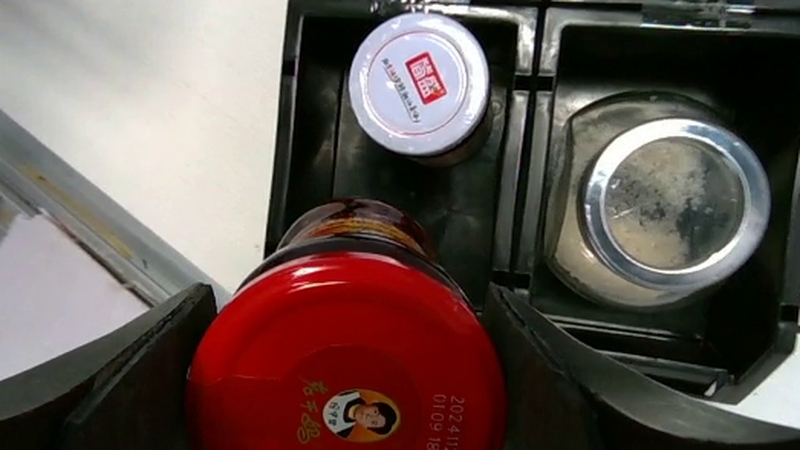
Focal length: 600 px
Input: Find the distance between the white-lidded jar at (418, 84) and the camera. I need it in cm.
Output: approx. 25.9 centimetres
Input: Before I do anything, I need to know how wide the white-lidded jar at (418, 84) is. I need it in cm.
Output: approx. 6.1 centimetres
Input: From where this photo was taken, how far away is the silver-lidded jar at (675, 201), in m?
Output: approx. 0.236 metres
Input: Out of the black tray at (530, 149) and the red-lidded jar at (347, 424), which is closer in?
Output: the red-lidded jar
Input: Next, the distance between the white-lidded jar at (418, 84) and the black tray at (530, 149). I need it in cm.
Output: approx. 6.0 centimetres
